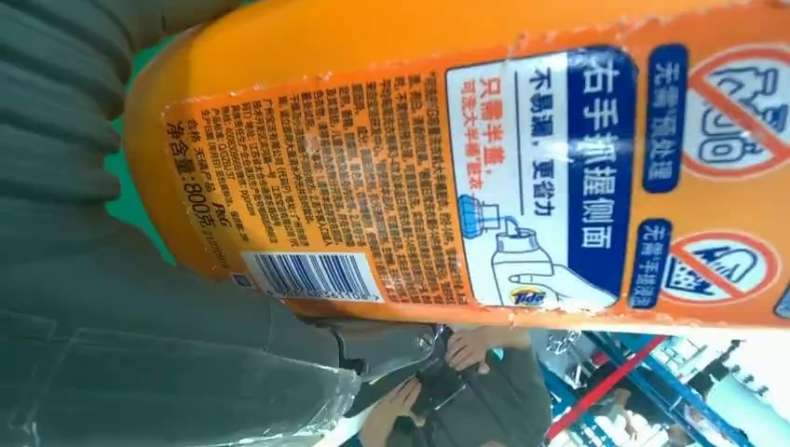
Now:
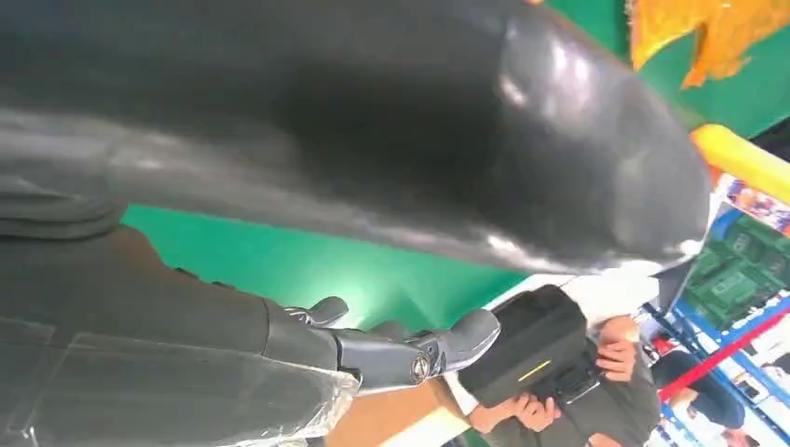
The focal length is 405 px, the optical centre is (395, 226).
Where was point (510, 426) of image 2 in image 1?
[402, 438]
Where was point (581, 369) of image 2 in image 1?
[447, 368]
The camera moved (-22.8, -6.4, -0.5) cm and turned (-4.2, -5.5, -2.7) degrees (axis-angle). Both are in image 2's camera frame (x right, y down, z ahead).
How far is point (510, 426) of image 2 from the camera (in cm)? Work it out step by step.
Same point in image 1: (402, 438)
Lens distortion: small
Without the rotation = (402, 438) rotated by (4.2, 5.5, 2.7) degrees = (431, 403)
Parallax in x = 431 - 510 = -79 px
Pixels from centre = 431 - 395 = 36 px
Depth = (focal length * move right - pixels from centre * move ahead) / parallax = (405 * (-22.8) - 36 * (-0.5)) / (-79) = (-9234 - (-18)) / (-79) = -9216 / (-79) = 116.7 cm
